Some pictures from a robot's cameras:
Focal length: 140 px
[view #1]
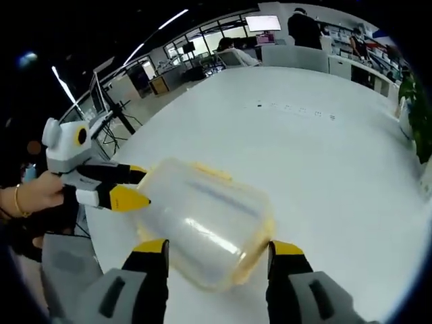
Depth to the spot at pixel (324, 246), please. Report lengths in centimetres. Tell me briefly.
12.7 cm or so.
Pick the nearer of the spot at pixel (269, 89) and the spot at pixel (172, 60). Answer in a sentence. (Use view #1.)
The spot at pixel (269, 89) is the nearer one.
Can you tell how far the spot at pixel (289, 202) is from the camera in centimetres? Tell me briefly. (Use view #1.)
Approximately 18.4 cm.
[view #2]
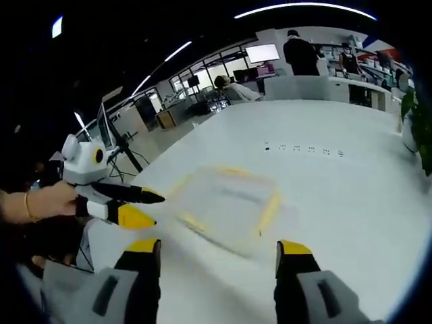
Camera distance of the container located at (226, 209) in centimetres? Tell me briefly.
Depth: 27.2 cm.
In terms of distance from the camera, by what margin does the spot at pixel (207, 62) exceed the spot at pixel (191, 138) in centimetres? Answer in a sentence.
It's 372.5 cm farther away.
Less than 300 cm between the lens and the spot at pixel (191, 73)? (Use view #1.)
nope
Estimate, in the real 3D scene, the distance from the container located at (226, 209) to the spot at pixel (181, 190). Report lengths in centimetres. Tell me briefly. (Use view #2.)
About 15.4 cm, straight-line.
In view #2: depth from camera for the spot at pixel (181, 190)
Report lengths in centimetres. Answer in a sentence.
It's 37.3 cm away.
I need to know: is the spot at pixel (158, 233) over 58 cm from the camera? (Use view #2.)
nope
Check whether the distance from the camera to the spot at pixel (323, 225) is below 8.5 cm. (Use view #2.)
nope
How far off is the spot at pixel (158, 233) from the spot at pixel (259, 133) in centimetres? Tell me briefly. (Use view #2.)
Roughly 44.4 cm.
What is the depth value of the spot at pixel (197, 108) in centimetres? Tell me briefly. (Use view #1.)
47.5 cm, roughly.
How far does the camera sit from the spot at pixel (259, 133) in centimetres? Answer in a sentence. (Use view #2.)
The depth is 47.8 cm.
